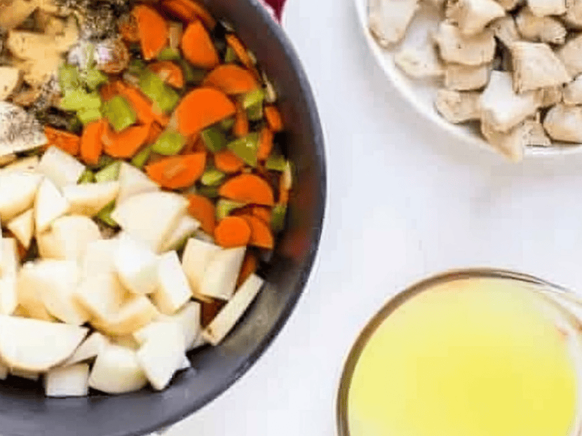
Question: What's the camera depth reading for the orange carrot round @ column 202, row 109?
Answer: 923 mm.

Question: distance camera point column 578, row 19
Answer: 947 mm.

Question: Camera-to-point column 574, row 363 range?
Answer: 964 mm.

Question: What's the depth to point column 59, row 137?
Answer: 925 mm.

Question: What is the distance between the orange carrot round @ column 202, row 109 and point column 77, row 69, measured point to point?
Answer: 60 mm.

Question: I want to know how far point column 77, row 69 is from the camera.
Answer: 924 mm.

